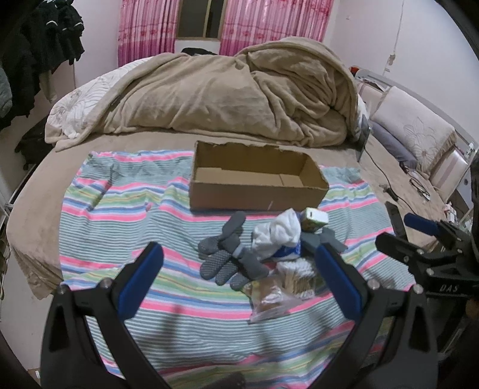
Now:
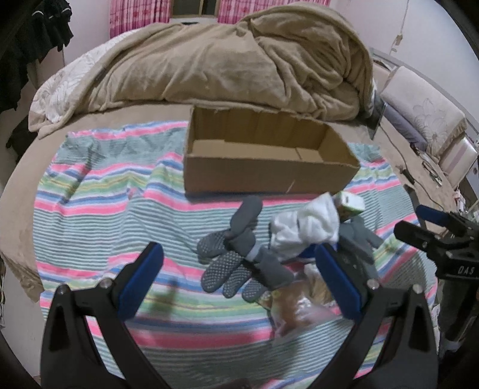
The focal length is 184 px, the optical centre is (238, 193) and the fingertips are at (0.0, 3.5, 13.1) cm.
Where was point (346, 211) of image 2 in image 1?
[311, 223]
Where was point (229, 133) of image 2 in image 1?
[225, 163]
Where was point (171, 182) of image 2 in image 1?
[180, 200]
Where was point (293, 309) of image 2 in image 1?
[268, 296]
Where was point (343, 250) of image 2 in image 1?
[309, 252]
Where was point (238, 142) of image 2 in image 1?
[232, 170]
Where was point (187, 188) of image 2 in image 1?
[191, 204]
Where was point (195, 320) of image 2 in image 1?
[195, 297]
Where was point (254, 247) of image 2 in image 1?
[238, 247]
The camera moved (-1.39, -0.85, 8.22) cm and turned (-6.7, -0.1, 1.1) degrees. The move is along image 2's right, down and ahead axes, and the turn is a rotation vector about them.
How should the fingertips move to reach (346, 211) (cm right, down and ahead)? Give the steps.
In image 1: (311, 223)
Lens distortion: too large to triangulate
Depth by eye: about 19.7 cm
Right of the camera: about 13.4 cm
Down from the camera: about 2.3 cm
From the fingertips = (right, down, depth) - fingertips = (13.4, 2.3, 19.7) - (0.0, 3.5, 13.1) = (13.4, -1.2, 6.6) cm
Between the fingers? no
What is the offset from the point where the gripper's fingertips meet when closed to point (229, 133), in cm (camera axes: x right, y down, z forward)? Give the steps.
In image 1: (225, 163)
Lens distortion: small
Without the rotation = (225, 163) rotated by (6.7, 0.1, -1.1) degrees = (224, 141)
Parallax in y = 141 - 133 = 8 px, too small to triangulate
Depth by eye: about 30.1 cm
Right of the camera: about -1.4 cm
Down from the camera: about -10.2 cm
From the fingertips = (right, down, depth) - fingertips = (-1.4, -10.2, 30.1) - (0.0, 3.5, 13.1) = (-1.4, -13.7, 17.0) cm
Between the fingers? no
